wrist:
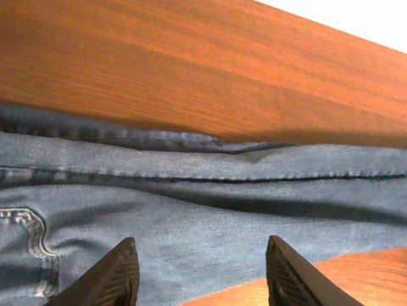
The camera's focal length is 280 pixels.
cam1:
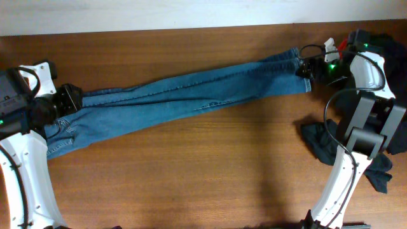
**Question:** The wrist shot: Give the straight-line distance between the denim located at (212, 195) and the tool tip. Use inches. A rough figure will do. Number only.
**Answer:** 9

